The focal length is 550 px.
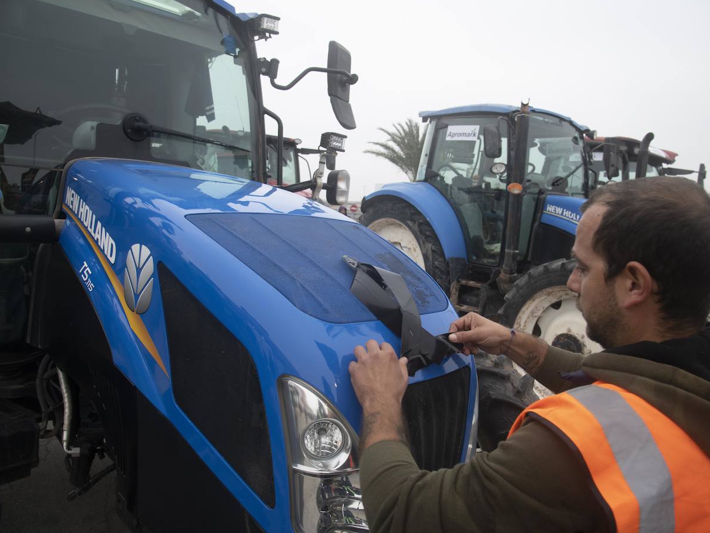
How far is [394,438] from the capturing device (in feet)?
4.84

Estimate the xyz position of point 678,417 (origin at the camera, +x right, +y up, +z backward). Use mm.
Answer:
(676, -316, -1150)

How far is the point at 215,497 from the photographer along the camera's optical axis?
1641mm

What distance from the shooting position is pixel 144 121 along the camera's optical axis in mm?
2713

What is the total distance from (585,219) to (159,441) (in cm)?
145

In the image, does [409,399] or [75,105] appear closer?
[409,399]

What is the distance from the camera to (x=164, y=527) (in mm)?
1777

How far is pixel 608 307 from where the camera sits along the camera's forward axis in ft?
4.74

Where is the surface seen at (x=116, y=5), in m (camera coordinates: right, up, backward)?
(-1.17, 1.28, -2.73)

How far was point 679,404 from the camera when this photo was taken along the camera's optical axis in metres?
1.16

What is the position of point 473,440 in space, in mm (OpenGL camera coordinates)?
(429, -627, -2000)

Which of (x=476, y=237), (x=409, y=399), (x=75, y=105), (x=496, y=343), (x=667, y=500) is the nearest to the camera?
(x=667, y=500)

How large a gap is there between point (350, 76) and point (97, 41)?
1247mm

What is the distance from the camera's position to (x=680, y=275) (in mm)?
1311

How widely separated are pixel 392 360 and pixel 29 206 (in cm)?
186

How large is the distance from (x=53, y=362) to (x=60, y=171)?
2.76 feet

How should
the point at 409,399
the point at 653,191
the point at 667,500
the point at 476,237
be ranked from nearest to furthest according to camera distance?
the point at 667,500
the point at 653,191
the point at 409,399
the point at 476,237

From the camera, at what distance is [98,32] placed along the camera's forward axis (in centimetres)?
268

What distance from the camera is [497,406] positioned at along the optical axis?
2.38 m

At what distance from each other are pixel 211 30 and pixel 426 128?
4100 millimetres

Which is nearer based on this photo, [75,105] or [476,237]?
[75,105]

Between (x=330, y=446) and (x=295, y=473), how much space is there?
12 cm

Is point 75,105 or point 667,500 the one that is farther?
point 75,105
